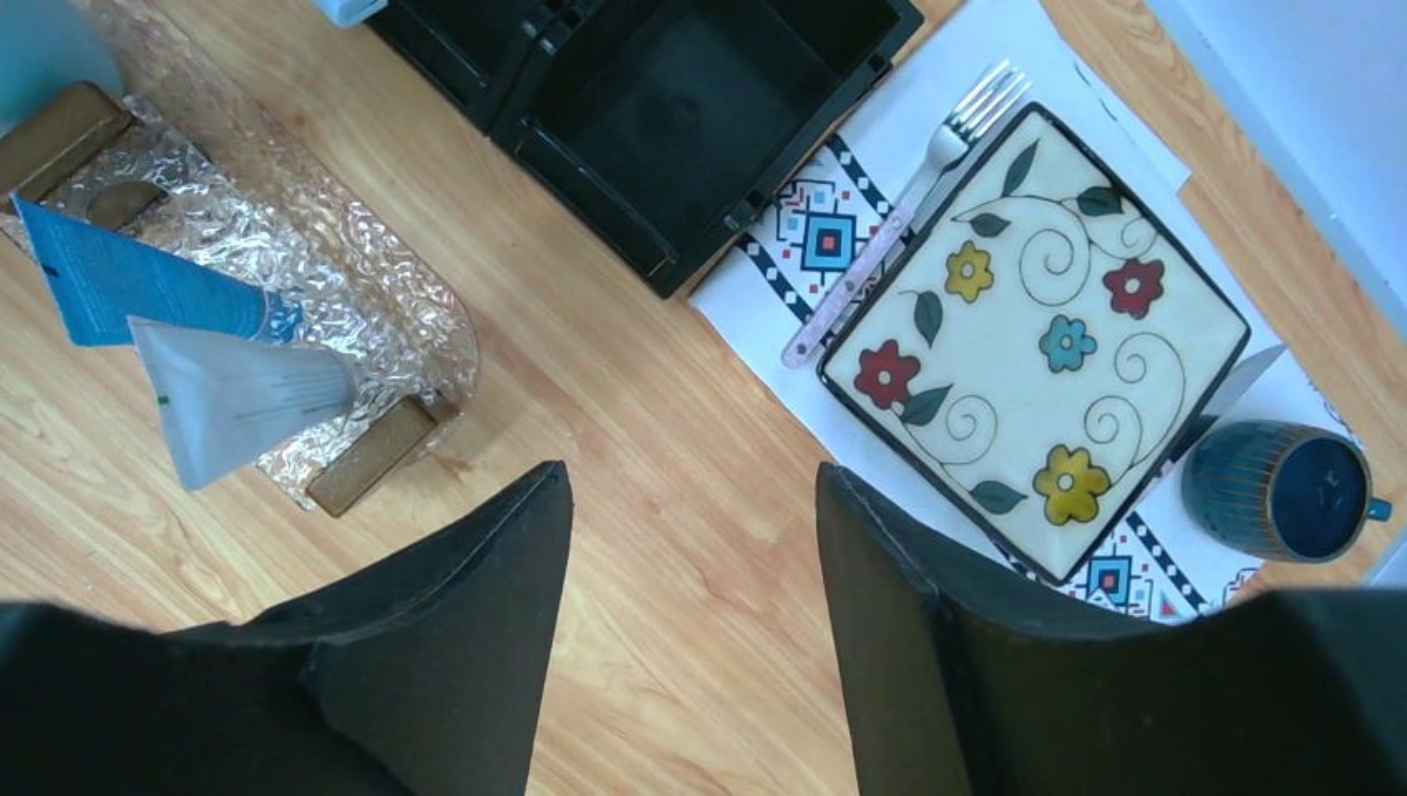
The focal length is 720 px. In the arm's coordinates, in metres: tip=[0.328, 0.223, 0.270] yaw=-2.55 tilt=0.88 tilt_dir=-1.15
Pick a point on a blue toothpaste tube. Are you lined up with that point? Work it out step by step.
Blue toothpaste tube: pixel (115, 277)
Where the gripper would land if lowered straight down: (596, 420)
Error right in the image ≈ -0.161 m
Error up in the image ≈ 0.054 m
Image right, in the arm's axes = (cos(yaw), sin(yaw)) = (cos(-2.55), sin(-2.55)) = (-0.830, -0.558)
Image up, in the arm's axes = (-sin(yaw), cos(yaw)) = (0.558, -0.830)
Move = error right × image right + error up × image up = -0.161 × (-0.830, -0.558) + 0.054 × (0.558, -0.830) = (0.164, 0.045) m
Target = tip + move = (0.328, 0.223) + (0.164, 0.045) = (0.492, 0.268) m
Length of the move = √(0.164² + 0.045²) = 0.170 m
Lined up (within 0.02 m)? 0.170 ≥ 0.02, so no
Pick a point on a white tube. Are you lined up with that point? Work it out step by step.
White tube: pixel (246, 390)
Where the gripper would land if lowered straight down: (596, 420)
Error right in the image ≈ -0.119 m
Error up in the image ≈ 0.018 m
Image right, in the arm's axes = (cos(yaw), sin(yaw)) = (cos(-2.55), sin(-2.55)) = (-0.830, -0.558)
Image up, in the arm's axes = (-sin(yaw), cos(yaw)) = (0.558, -0.830)
Move = error right × image right + error up × image up = -0.119 × (-0.830, -0.558) + 0.018 × (0.558, -0.830) = (0.109, 0.051) m
Target = tip + move = (0.328, 0.223) + (0.109, 0.051) = (0.437, 0.274) m
Length of the move = √(0.109² + 0.051²) = 0.120 m
Lined up (within 0.02 m)? 0.120 ≥ 0.02, so no
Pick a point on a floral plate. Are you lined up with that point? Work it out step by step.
Floral plate: pixel (1032, 355)
Where the gripper would land if lowered straight down: (596, 420)
Error right in the image ≈ 0.261 m
Error up in the image ≈ 0.037 m
Image right, in the arm's axes = (cos(yaw), sin(yaw)) = (cos(-2.55), sin(-2.55)) = (-0.830, -0.558)
Image up, in the arm's axes = (-sin(yaw), cos(yaw)) = (0.558, -0.830)
Move = error right × image right + error up × image up = 0.261 × (-0.830, -0.558) + 0.037 × (0.558, -0.830) = (-0.196, -0.176) m
Target = tip + move = (0.328, 0.223) + (-0.196, -0.176) = (0.132, 0.047) m
Length of the move = √((-0.196)² + (-0.176)²) = 0.263 m
Lined up (within 0.02 m)? 0.263 ≥ 0.02, so no
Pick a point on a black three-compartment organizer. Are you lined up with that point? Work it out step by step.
Black three-compartment organizer: pixel (661, 103)
Where the gripper would land if lowered straight down: (596, 420)
Error right in the image ≈ 0.035 m
Error up in the image ≈ 0.176 m
Image right, in the arm's axes = (cos(yaw), sin(yaw)) = (cos(-2.55), sin(-2.55)) = (-0.830, -0.558)
Image up, in the arm's axes = (-sin(yaw), cos(yaw)) = (0.558, -0.830)
Move = error right × image right + error up × image up = 0.035 × (-0.830, -0.558) + 0.176 × (0.558, -0.830) = (0.069, -0.166) m
Target = tip + move = (0.328, 0.223) + (0.069, -0.166) = (0.397, 0.057) m
Length of the move = √(0.069² + (-0.166)²) = 0.180 m
Lined up (within 0.02 m)? 0.180 ≥ 0.02, so no
